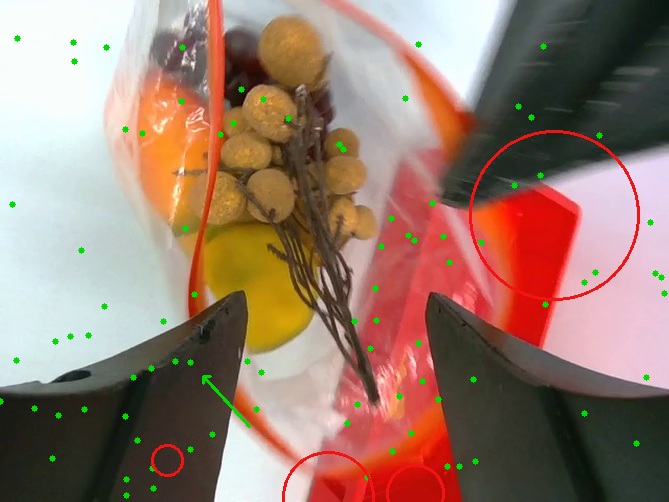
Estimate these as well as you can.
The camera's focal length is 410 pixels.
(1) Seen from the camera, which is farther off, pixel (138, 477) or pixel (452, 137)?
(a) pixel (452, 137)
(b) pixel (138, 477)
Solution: (a)
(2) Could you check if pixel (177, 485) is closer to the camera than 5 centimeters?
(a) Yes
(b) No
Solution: (b)
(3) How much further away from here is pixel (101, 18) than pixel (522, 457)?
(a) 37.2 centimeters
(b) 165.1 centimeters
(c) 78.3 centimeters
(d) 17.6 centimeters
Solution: (d)
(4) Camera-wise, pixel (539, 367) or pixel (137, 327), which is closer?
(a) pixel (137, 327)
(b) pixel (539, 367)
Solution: (b)
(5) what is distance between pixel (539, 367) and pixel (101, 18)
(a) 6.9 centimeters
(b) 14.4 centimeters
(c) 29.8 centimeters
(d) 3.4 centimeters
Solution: (c)
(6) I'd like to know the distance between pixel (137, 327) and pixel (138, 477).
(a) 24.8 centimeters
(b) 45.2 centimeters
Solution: (a)
